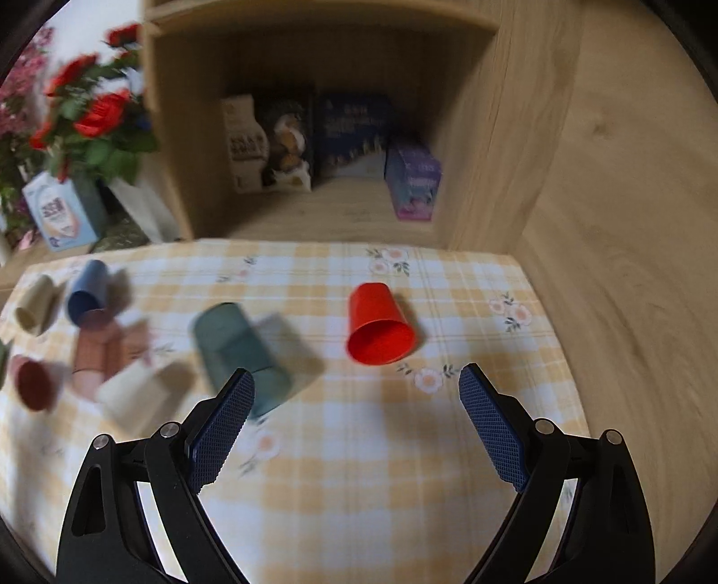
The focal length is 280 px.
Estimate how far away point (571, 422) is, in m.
0.229
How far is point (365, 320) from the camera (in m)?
0.246
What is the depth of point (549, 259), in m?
0.333
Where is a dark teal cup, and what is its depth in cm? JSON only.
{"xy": [239, 360], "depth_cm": 19.7}
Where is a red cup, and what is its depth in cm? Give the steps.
Position in the image: (379, 330)
Opposite edges: (381, 282), (381, 365)
Apparent size = 365 − 282 = 83 px
Real size ≈ 8.6 cm
Distance from the camera = focal length × real size ÷ apparent size = 280 × 8.6 ÷ 83 = 29.0 cm
